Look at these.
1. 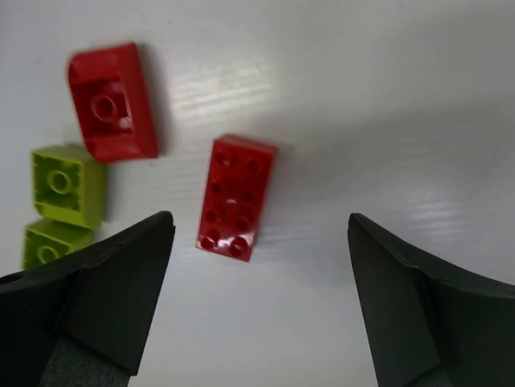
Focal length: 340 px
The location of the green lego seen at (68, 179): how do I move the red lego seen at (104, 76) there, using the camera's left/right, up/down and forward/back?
0.029 meters to the left; 0.052 meters down; 0.017 meters forward
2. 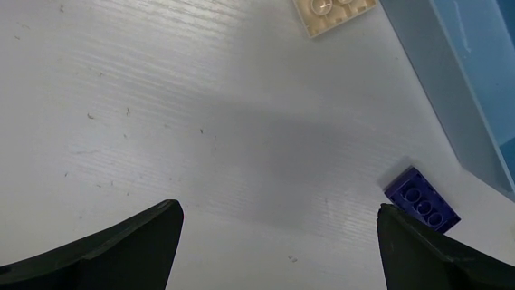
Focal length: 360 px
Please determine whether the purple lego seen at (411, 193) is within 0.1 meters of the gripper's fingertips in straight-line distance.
No
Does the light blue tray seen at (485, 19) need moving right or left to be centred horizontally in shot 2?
Left
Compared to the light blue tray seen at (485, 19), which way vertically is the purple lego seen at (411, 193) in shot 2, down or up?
Down
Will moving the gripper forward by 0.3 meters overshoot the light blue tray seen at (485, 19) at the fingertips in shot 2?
Yes
